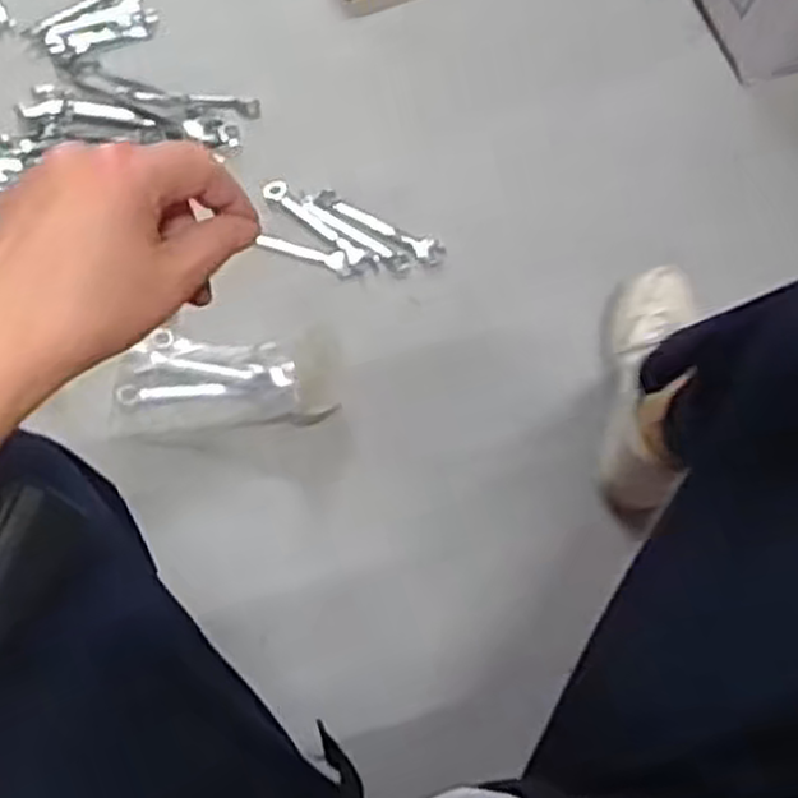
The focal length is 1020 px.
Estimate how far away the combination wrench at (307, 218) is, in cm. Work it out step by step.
Edge pixels: (266, 183), (360, 266)
True size across the view ≈ 13.4 cm
Apparent size = √((360 − 266)² + (266 − 183)²) = 125 px
Distance from the camera = focal length × true size ÷ apparent size = 1020 × 13.4 ÷ 125 = 109.3 cm
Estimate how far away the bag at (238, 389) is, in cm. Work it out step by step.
Edge pixels: (114, 382), (337, 382)
True size across the view ≈ 21.5 cm
Apparent size = 337 − 114 = 223 px
Distance from the camera = focal length × true size ÷ apparent size = 1020 × 21.5 ÷ 223 = 98.3 cm
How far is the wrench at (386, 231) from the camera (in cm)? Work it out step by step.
Edge pixels: (316, 199), (442, 258)
True size across the view ≈ 14.9 cm
Apparent size = √((442 − 316)² + (258 − 199)²) = 139 px
Distance from the camera = focal length × true size ÷ apparent size = 1020 × 14.9 ÷ 139 = 109.3 cm
